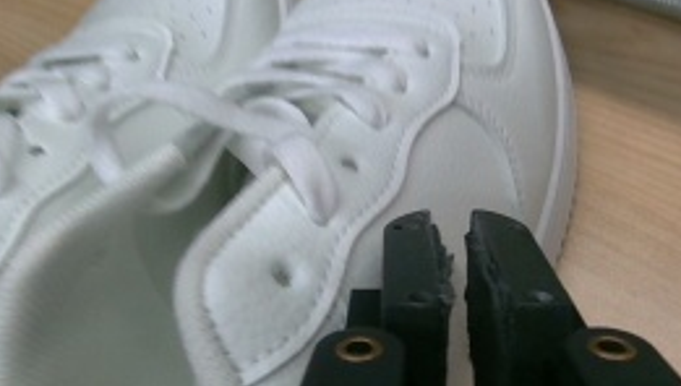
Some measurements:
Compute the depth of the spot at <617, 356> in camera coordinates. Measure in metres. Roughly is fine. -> Around 0.07 metres.
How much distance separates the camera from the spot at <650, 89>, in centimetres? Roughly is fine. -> I'd estimate 19 centimetres.
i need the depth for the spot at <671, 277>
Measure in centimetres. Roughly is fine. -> About 16 centimetres from the camera.
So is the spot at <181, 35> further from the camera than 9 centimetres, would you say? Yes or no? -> Yes
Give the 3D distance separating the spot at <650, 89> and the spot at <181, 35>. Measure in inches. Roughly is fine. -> Estimated: 7 inches.
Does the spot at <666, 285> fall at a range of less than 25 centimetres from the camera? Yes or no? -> Yes
